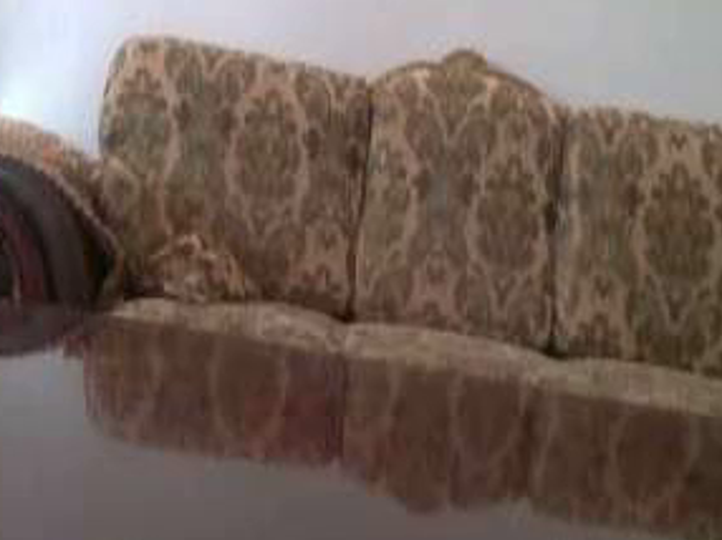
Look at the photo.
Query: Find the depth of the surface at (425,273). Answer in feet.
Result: 7.3 feet
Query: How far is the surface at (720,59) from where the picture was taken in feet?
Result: 8.4 feet
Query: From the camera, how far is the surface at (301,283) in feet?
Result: 7.3 feet
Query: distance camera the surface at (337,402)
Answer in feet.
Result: 3.2 feet
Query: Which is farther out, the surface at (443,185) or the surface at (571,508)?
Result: the surface at (443,185)
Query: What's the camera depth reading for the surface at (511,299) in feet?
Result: 7.3 feet
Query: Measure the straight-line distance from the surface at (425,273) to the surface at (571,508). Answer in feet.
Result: 4.9 feet
